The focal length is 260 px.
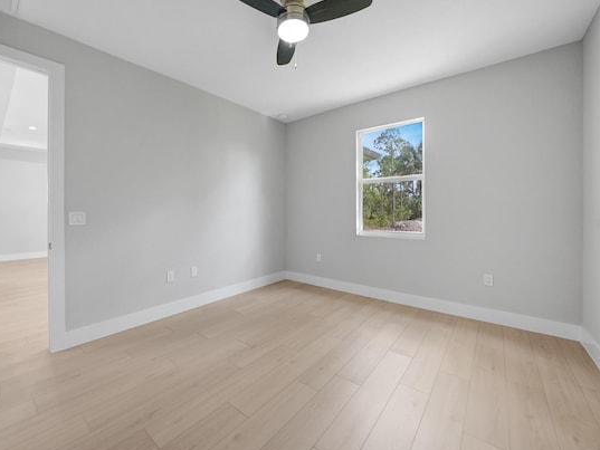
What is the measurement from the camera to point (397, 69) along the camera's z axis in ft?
9.08

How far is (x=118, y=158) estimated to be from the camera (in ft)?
7.80

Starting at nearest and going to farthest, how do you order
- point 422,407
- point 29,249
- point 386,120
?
point 422,407, point 386,120, point 29,249

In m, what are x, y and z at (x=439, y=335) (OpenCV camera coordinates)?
(1.25, 1.01, 2.53)

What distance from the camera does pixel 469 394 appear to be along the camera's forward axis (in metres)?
1.73

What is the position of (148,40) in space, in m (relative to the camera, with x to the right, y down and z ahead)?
(-1.31, -1.58, 2.14)

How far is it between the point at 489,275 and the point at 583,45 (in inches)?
82.6

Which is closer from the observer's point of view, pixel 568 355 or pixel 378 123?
pixel 568 355

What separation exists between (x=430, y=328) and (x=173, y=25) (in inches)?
137

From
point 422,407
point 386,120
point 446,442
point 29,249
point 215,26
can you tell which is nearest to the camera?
point 446,442

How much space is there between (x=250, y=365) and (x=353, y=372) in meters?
0.74

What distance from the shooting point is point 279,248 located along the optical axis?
4356 mm

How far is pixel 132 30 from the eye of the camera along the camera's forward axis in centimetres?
200

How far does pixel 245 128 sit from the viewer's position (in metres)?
3.67

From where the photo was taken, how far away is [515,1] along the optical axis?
193 centimetres

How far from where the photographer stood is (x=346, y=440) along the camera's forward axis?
1323 millimetres

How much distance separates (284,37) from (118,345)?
8.98 feet

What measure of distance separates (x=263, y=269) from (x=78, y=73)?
3.09 metres

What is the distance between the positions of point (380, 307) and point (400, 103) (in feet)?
8.06

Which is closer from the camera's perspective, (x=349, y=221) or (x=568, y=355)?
(x=568, y=355)

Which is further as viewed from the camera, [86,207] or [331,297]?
[331,297]

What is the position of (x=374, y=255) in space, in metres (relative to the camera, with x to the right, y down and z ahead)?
(0.95, 0.39, 3.55)

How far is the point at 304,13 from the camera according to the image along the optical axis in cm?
171
